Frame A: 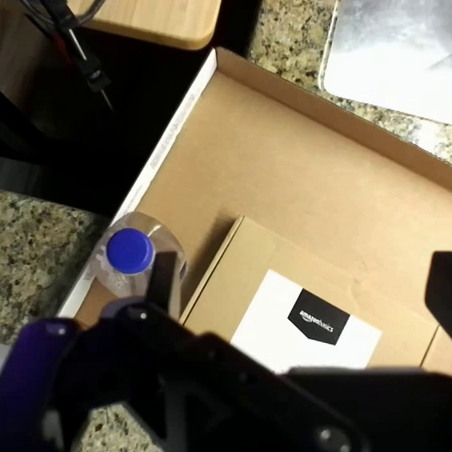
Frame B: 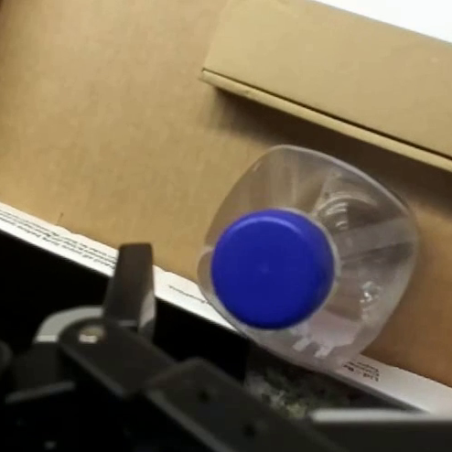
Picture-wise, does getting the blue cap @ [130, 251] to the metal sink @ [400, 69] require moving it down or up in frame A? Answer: Up.
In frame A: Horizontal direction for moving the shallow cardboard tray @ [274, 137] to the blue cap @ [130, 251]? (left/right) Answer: Left.
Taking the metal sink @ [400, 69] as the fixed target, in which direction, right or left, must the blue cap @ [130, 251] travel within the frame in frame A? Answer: Right.
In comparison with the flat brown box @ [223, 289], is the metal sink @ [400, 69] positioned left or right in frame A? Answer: Right.
